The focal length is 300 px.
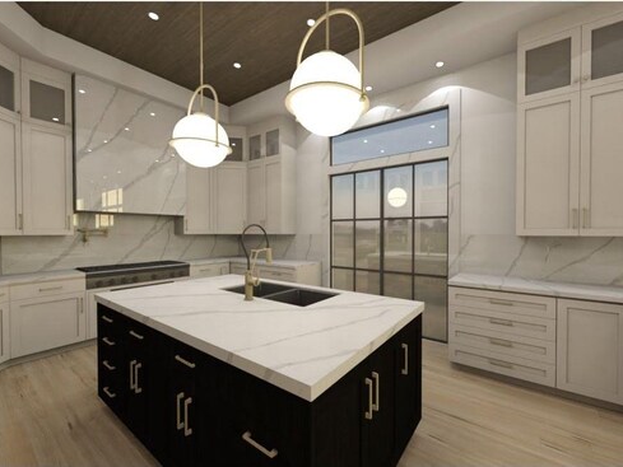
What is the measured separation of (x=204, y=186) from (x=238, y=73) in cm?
173

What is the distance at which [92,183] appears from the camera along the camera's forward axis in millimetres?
3634

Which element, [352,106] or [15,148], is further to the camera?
[15,148]

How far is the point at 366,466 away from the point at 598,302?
2.00m

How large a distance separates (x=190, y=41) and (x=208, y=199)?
7.10 feet

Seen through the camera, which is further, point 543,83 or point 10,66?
point 10,66

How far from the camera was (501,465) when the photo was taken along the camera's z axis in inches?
60.2

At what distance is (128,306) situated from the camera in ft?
5.89

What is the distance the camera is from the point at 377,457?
4.14 ft

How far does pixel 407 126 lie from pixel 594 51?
176 centimetres

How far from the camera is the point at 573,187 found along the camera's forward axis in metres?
2.17

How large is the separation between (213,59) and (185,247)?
2.75m

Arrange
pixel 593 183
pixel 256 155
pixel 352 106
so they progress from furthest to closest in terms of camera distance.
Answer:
pixel 256 155 → pixel 593 183 → pixel 352 106

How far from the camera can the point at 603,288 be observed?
7.01ft

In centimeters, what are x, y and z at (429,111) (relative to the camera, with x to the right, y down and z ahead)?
(138, -140, 330)

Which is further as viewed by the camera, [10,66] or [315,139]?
[315,139]

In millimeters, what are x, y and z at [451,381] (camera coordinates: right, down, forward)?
(1201, 1252, 2423)

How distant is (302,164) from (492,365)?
3.52 metres

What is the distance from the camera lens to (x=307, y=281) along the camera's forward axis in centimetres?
423

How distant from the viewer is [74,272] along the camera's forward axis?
3471 mm

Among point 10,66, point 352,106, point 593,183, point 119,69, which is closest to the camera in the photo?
point 352,106

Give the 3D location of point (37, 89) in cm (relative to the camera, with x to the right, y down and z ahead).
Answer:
(-277, -148, 333)

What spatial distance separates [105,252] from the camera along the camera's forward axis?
4108mm
